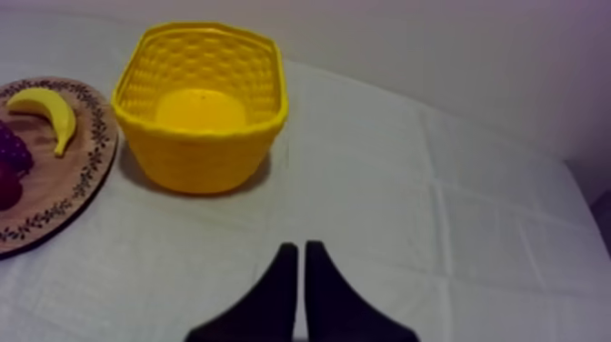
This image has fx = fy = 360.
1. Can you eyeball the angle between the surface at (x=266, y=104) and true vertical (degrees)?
11
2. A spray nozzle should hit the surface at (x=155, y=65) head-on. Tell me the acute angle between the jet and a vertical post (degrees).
78
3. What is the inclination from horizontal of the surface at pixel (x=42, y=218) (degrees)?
6
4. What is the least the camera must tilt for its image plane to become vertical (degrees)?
45
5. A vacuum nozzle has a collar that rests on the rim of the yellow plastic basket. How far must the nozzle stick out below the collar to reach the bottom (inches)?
4
